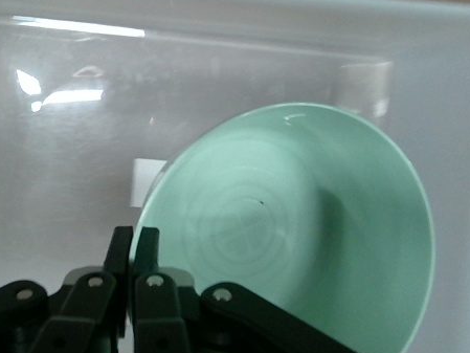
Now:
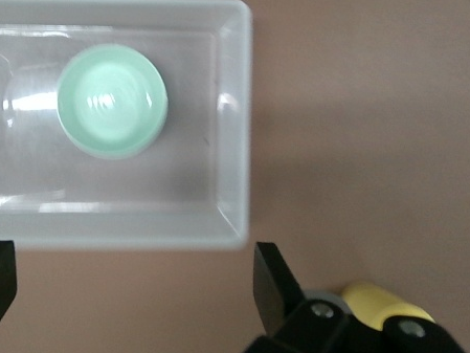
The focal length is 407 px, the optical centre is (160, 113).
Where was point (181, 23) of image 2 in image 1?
[343, 40]
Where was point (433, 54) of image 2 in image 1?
out of view
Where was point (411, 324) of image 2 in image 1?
on the gripper
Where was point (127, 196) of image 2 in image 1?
hidden
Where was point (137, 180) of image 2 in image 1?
hidden
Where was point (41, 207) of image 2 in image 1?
hidden
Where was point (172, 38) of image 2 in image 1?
[314, 61]
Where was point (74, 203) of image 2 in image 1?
hidden
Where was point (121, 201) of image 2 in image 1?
hidden
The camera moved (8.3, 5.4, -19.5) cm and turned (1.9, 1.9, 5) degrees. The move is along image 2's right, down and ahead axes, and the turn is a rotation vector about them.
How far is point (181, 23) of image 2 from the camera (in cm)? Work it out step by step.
In image 1: (343, 40)
Lens distortion: small
Without the rotation = (343, 40) rotated by (-1.9, -1.9, -5) degrees = (320, 40)
Shift in x = 320 - 181 = 139 px
Pixels from centre = 320 - 160 = 160 px
Depth = (focal length * move right - pixels from centre * move ahead) / shift = (407 * 8.3 - 160 * (-19.5)) / 139 = (3378.1 - (-3120)) / 139 = 6498.1 / 139 = 46.7 cm
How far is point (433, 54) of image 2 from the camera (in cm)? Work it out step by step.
In image 1: out of view, so can't triangulate
Estimated depth ~ 50.5 cm
